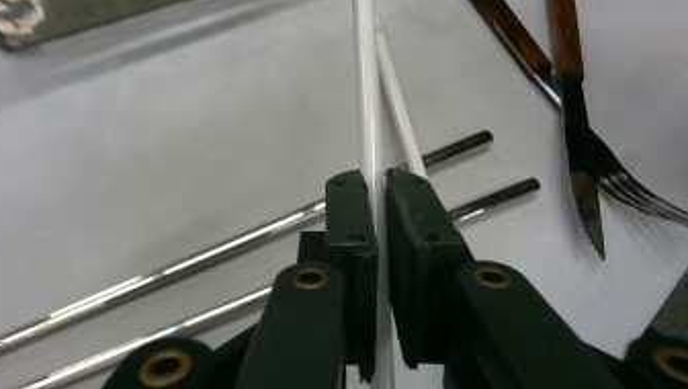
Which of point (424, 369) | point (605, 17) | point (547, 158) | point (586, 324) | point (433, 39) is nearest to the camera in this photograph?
point (424, 369)

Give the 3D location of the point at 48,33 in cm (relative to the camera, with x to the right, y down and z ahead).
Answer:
(-12.5, -6.8, 18.0)

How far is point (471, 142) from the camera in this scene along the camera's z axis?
0.675ft

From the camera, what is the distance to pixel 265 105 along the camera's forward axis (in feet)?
0.644

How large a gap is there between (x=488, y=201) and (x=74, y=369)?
0.163m

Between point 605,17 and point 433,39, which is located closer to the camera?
point 433,39

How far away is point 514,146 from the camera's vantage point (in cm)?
21.8

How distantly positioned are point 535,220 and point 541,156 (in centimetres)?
3.8

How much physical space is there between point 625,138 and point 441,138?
110mm

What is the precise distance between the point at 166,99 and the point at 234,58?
0.039 m

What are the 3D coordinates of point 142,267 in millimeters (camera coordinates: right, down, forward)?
(-69, 25, 151)

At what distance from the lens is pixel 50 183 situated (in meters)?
0.157

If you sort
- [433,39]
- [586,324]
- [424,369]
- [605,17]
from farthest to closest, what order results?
[605,17] → [433,39] → [586,324] → [424,369]

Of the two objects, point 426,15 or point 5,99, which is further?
point 426,15

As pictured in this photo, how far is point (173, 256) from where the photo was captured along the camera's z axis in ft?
0.507

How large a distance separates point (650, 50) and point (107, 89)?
322mm

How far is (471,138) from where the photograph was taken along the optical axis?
20.6 cm

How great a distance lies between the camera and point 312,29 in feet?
0.746

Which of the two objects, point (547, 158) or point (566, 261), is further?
point (547, 158)

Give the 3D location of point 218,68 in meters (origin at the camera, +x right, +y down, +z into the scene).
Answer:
(-0.058, -0.058, 0.201)

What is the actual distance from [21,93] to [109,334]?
0.107m

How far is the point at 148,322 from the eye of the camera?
0.468 feet

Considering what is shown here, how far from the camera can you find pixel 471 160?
20.7 centimetres
